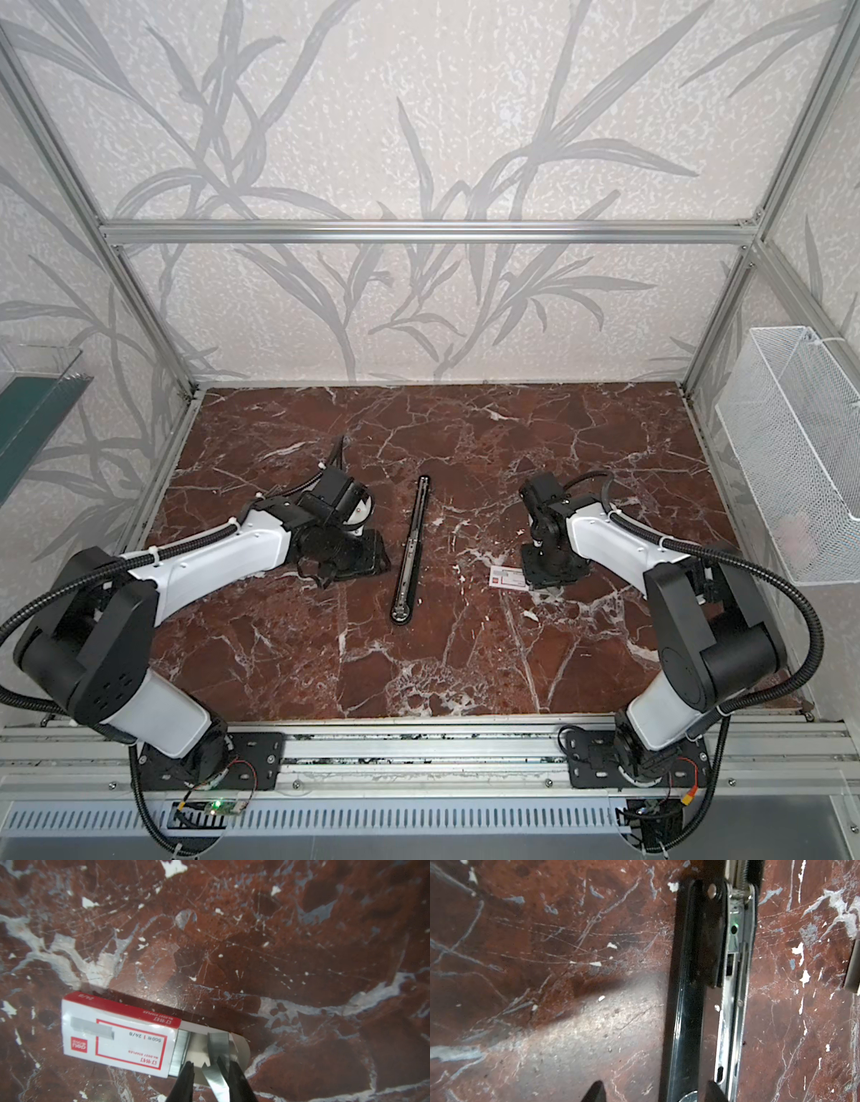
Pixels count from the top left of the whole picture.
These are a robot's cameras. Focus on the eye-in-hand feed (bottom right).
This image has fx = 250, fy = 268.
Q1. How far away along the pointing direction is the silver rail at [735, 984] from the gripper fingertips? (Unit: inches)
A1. 1.7

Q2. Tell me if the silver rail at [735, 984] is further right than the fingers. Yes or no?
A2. yes

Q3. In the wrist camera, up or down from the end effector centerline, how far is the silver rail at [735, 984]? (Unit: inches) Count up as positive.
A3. +0.8

